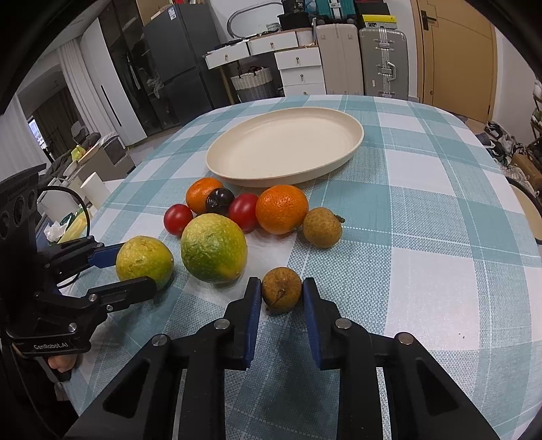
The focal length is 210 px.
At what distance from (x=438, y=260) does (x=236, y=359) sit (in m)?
0.16

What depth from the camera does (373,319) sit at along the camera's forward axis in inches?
4.68

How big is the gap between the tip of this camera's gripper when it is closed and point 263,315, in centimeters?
2.5

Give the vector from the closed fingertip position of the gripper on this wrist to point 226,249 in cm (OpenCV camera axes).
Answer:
(-3.6, -2.6, 0.1)

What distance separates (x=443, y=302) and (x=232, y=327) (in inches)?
5.59

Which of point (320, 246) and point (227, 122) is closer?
point (320, 246)

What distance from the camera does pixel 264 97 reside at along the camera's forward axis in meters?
1.81

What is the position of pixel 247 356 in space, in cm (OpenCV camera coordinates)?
(-1.2, 4.3, 6.3)

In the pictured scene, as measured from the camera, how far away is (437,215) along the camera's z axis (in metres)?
0.16

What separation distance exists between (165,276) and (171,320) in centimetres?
3.7

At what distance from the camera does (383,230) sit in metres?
0.16

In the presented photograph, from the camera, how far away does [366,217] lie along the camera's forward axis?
0.566 ft

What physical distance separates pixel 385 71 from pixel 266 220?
1.89m

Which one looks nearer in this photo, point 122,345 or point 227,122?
point 122,345

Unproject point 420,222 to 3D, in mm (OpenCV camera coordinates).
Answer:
(126, -10, 157)

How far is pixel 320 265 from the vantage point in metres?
0.15

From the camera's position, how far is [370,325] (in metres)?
0.12

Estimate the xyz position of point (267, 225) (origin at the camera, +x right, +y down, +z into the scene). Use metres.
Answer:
(-0.010, -0.006, 0.156)

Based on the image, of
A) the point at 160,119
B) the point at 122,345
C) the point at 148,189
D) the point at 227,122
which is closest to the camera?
the point at 122,345

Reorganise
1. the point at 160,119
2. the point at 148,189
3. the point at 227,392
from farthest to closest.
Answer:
1. the point at 160,119
2. the point at 148,189
3. the point at 227,392

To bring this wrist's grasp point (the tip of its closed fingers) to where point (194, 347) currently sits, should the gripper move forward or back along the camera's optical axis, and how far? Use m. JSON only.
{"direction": "back", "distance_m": 0.070}

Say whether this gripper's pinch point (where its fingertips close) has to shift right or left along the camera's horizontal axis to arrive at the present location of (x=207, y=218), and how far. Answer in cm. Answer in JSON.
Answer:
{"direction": "left", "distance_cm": 5.2}

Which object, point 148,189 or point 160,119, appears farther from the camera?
point 160,119

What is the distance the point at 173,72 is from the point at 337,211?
8.336 feet

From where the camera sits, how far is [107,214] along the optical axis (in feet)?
0.98

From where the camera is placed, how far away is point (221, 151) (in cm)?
27.5

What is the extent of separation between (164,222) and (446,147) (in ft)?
1.30
